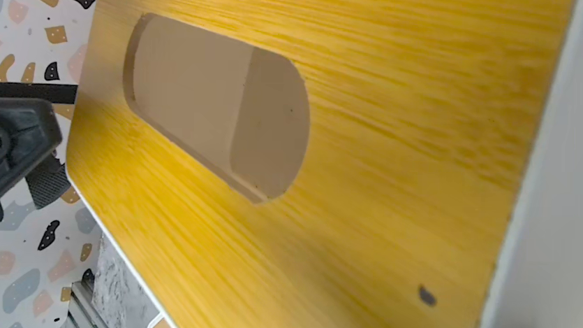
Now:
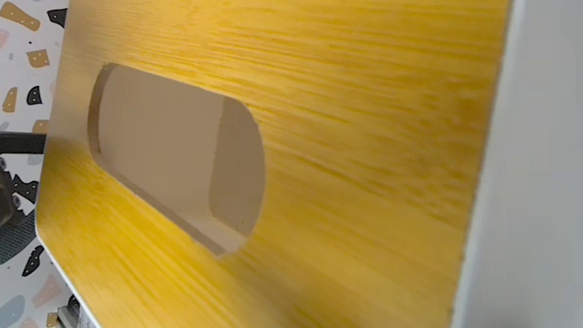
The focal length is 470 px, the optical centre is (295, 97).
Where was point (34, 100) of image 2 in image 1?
[51, 76]
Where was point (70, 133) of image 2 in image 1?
[103, 81]
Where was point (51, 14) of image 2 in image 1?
out of view
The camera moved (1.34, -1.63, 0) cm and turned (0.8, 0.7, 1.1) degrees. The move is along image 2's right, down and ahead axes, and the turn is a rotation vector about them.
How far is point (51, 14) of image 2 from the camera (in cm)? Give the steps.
Match in image 1: out of view, so can't triangulate
Depth by eye ~ 66.5 cm
